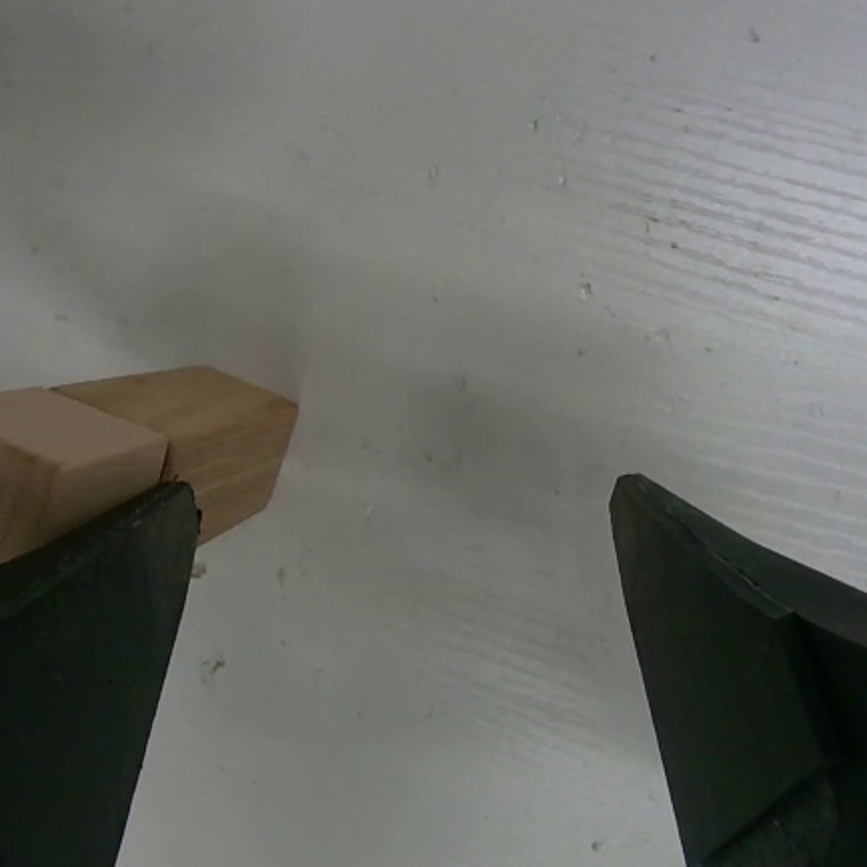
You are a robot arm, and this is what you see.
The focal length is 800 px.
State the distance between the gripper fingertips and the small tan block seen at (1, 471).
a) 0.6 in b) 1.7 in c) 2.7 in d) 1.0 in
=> c)
